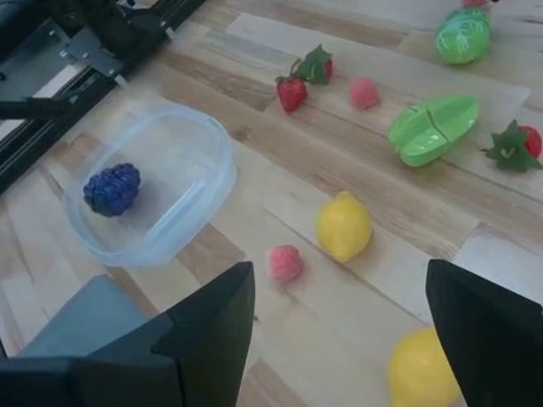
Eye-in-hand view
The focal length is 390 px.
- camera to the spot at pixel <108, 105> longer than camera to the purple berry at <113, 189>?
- yes
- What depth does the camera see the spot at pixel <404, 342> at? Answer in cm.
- Depth: 23.2 centimeters.
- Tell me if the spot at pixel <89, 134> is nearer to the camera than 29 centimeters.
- no
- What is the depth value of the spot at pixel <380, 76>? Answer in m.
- The depth is 0.398 meters.
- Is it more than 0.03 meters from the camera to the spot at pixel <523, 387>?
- yes
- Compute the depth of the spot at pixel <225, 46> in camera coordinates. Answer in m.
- About 0.550 meters from the camera.
